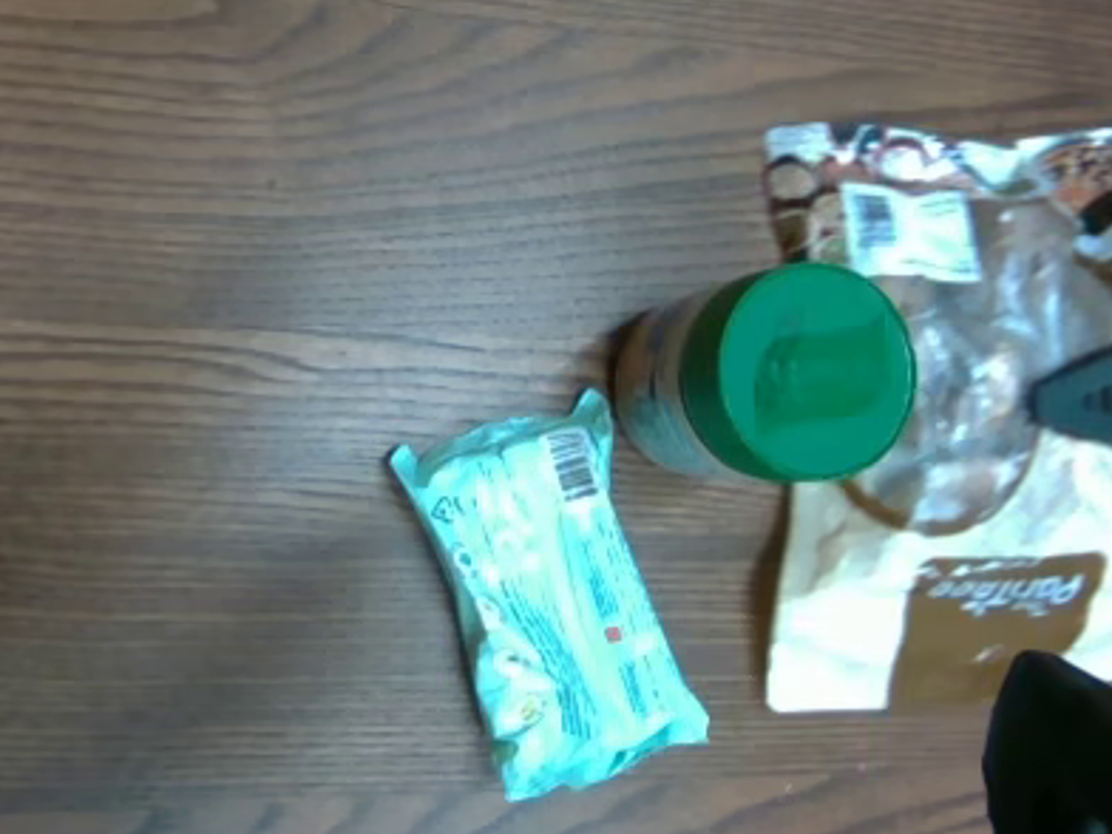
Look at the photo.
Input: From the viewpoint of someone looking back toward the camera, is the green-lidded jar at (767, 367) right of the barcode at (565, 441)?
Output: no
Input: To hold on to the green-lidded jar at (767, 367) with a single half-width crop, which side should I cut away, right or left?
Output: left
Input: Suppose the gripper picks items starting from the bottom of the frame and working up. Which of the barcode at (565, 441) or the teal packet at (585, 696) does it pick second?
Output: the barcode
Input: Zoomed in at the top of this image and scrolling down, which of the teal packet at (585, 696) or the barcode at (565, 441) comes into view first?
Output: the barcode
